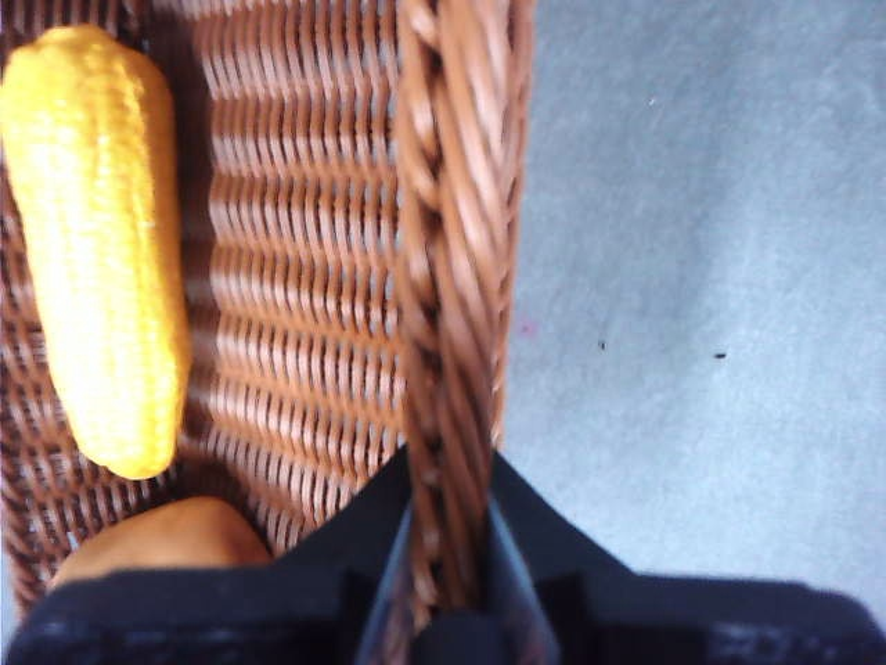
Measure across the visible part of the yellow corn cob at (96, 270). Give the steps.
Real span ~ 13.5 cm
Endpoints: (79, 27), (111, 469)
Span in the image = sqrt((111 - 79)**2 + (469 - 27)**2) = 443 px
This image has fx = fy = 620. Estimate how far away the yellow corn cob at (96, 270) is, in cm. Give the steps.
Depth = focal length * real span / span in the image = 620 * 13.5 / 443 = 18.9 cm
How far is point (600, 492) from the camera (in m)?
0.313
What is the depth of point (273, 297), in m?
0.193
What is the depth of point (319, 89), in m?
0.172
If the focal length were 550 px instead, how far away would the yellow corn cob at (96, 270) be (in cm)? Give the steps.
Depth = focal length * real span / span in the image = 550 * 13.5 / 443 = 16.8 cm
